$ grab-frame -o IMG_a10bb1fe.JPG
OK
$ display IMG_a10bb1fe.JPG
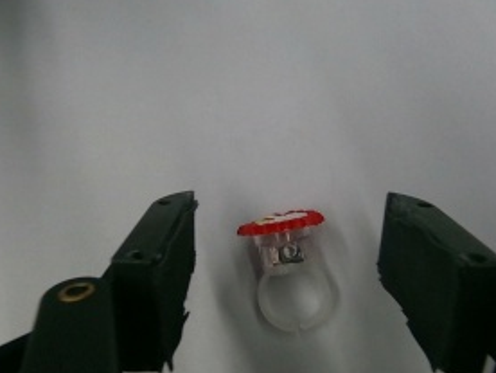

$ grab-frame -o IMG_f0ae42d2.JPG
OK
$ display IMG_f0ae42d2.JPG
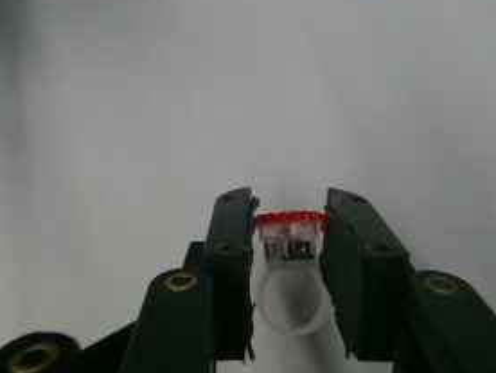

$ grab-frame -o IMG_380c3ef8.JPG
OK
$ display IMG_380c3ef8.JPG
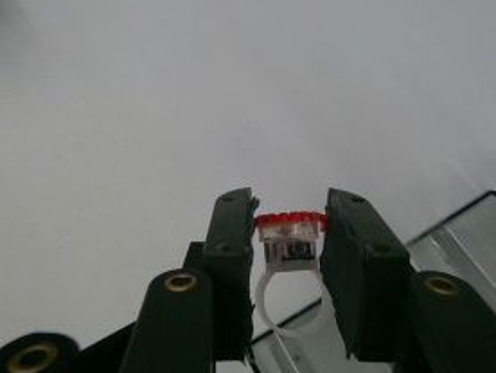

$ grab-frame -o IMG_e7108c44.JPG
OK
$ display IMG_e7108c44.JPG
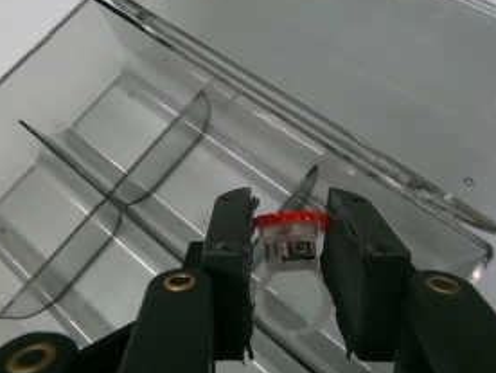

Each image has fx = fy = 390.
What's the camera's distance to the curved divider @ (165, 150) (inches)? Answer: 6.6
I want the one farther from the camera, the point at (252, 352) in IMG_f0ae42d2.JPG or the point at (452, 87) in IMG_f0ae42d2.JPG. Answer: point at (452, 87) in IMG_f0ae42d2.JPG
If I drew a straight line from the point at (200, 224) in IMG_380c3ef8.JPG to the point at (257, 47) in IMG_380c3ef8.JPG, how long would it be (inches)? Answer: 4.8
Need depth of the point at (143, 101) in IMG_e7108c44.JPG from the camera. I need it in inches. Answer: 7.8
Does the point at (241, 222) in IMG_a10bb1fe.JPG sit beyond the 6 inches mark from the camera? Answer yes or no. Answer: no
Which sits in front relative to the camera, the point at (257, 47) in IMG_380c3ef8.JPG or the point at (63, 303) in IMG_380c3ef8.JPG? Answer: point at (63, 303) in IMG_380c3ef8.JPG
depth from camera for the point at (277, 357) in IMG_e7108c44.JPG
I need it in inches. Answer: 5.8
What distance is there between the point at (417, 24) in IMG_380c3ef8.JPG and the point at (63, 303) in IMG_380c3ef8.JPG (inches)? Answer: 10.5
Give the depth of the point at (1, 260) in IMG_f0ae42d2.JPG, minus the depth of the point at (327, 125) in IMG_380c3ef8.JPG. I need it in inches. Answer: -3.2
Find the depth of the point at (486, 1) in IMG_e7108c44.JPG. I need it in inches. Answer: 7.3
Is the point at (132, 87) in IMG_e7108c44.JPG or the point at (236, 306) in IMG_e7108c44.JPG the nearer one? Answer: point at (236, 306) in IMG_e7108c44.JPG
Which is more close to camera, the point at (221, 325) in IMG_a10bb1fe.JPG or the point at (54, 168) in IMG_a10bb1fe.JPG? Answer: point at (221, 325) in IMG_a10bb1fe.JPG
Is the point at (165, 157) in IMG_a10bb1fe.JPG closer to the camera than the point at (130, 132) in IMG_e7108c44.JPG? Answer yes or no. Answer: yes
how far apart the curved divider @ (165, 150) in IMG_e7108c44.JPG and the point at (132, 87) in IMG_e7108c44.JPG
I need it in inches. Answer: 2.1
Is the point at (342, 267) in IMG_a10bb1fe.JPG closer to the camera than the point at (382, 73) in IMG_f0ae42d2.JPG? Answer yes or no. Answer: yes
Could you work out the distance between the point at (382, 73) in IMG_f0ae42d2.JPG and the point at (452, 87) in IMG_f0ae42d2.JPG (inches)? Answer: 1.0
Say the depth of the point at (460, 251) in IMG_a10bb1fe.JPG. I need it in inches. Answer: 2.7
